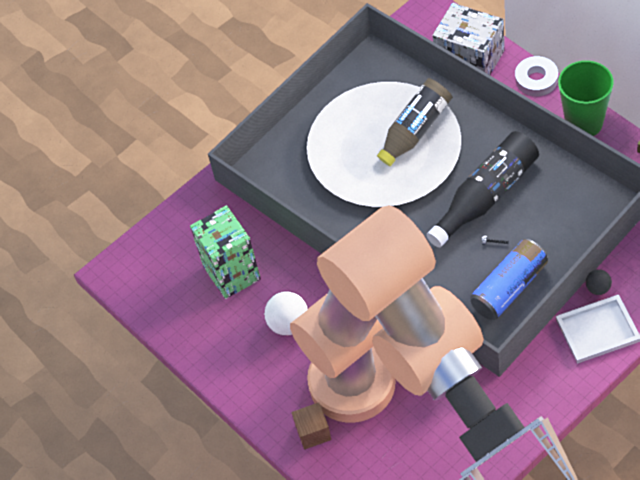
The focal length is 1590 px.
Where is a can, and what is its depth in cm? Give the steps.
Location: (509, 279)
Edge pixels: (478, 312), (539, 246)
Size in pixels = √((539 - 478)² + (312 - 246)²) = 90 px
Physical size ≈ 14.0 cm
Depth = focal length × physical size / size in pixels = 1590 × 14.0 / 90 = 247.3 cm
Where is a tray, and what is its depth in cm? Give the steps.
Location: (598, 329)
Edge pixels: (566, 339), (629, 317)
Size in pixels = √((629 - 566)² + (339 - 317)²) = 67 px
Physical size ≈ 10.5 cm
Depth = focal length × physical size / size in pixels = 1590 × 10.5 / 67 = 249.2 cm
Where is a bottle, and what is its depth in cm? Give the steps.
Location: (486, 185)
Edge pixels: (467, 178), (494, 203)
Size in pixels = √((494 - 467)² + (203 - 178)²) = 37 px
Physical size ≈ 5.9 cm
Depth = focal length × physical size / size in pixels = 1590 × 5.9 / 37 = 253.5 cm
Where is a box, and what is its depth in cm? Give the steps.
Location: (472, 36)
Edge pixels: (444, 16), (503, 51)
Size in pixels = √((503 - 444)² + (51 - 16)²) = 69 px
Physical size ≈ 11.9 cm
Depth = focal length × physical size / size in pixels = 1590 × 11.9 / 69 = 274.2 cm
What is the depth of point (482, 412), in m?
2.052
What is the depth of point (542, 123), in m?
2.598
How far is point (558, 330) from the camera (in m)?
2.430
